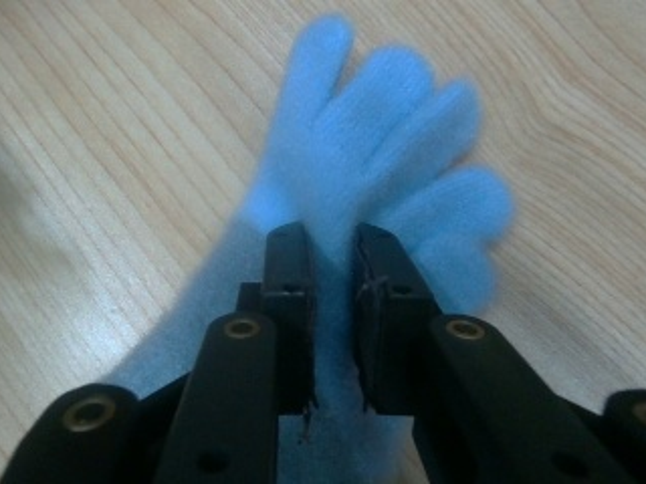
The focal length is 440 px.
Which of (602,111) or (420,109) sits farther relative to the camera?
(602,111)

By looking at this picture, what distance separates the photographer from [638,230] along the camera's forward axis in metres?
0.122

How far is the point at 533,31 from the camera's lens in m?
0.137

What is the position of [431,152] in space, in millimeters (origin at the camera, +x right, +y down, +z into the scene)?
(23, -19, 97)

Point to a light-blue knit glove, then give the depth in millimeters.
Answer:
[362,182], 91 millimeters

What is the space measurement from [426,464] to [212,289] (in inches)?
2.27

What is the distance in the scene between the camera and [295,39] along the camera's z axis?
5.26 inches

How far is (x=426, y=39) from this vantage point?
0.135 m

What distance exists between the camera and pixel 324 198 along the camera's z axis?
0.300ft

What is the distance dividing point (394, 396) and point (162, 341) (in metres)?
0.056

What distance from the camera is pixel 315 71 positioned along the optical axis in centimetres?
10.0

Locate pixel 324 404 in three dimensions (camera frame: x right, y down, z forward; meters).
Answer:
(0.000, 0.032, 0.085)

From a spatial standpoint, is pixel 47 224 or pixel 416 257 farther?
pixel 47 224

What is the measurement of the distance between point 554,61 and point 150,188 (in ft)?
0.403

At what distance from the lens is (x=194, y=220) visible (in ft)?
0.385

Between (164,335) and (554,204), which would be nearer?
(164,335)

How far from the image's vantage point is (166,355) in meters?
0.097

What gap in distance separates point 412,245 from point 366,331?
2.7cm
